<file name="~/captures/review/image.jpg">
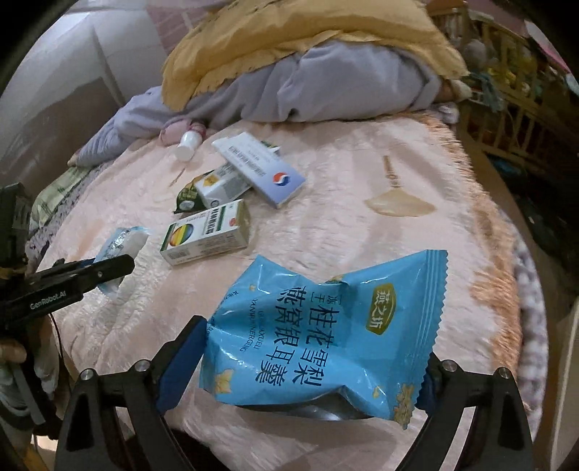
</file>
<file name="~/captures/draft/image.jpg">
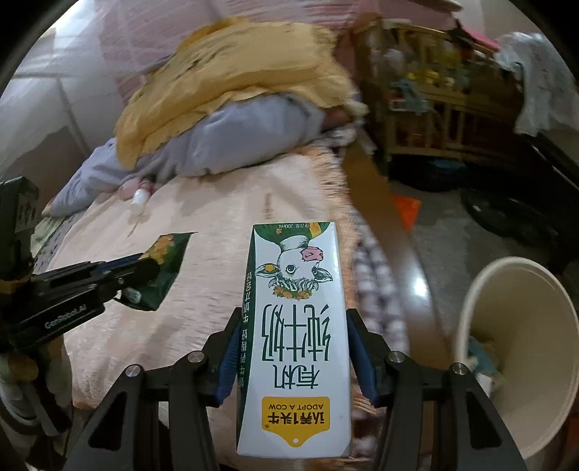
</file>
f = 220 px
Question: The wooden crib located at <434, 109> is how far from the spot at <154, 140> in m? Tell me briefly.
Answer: Around 1.056 meters, point to point.

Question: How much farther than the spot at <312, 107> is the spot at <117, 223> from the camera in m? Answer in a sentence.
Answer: The spot at <117, 223> sits 0.150 meters further back.

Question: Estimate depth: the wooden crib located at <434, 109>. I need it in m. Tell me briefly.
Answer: Around 0.659 meters.

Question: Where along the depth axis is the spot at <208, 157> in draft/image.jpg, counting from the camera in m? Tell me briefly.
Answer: Somewhere near 0.377 meters.

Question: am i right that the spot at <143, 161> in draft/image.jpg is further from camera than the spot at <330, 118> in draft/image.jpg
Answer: Yes

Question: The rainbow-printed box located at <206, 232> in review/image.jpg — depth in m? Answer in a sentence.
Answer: It's roughly 0.221 meters from the lens.

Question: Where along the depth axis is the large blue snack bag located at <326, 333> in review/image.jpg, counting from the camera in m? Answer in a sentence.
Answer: I'd say 0.090 meters.

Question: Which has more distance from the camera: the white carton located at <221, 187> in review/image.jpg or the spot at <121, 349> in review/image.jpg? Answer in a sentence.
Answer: That would be the white carton located at <221, 187> in review/image.jpg.

